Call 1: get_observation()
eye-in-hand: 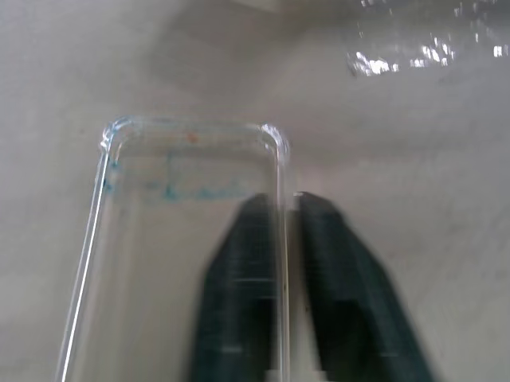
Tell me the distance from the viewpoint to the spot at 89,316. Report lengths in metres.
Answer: 0.09
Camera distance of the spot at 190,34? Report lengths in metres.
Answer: 0.13
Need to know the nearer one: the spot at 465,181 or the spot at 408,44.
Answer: spot at 465,181
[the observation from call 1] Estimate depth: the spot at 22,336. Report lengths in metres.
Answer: 0.09
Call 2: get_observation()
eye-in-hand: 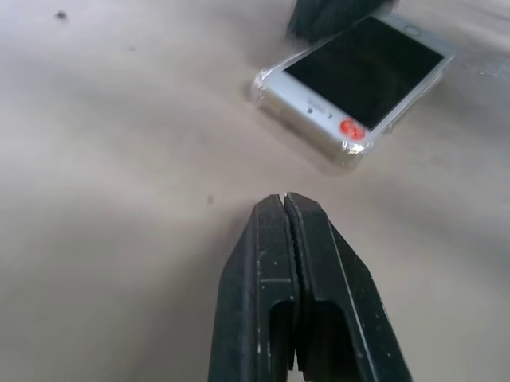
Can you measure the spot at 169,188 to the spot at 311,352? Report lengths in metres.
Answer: 0.07
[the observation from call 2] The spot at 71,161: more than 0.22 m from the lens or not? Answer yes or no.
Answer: No.
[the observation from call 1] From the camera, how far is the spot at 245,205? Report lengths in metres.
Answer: 0.10
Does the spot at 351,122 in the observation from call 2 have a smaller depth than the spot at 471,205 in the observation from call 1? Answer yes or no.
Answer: No.
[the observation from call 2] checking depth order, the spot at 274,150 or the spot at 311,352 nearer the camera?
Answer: spot at 311,352
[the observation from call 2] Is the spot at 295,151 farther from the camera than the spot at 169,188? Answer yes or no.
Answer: Yes.
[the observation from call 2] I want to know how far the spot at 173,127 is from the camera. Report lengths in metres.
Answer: 0.12
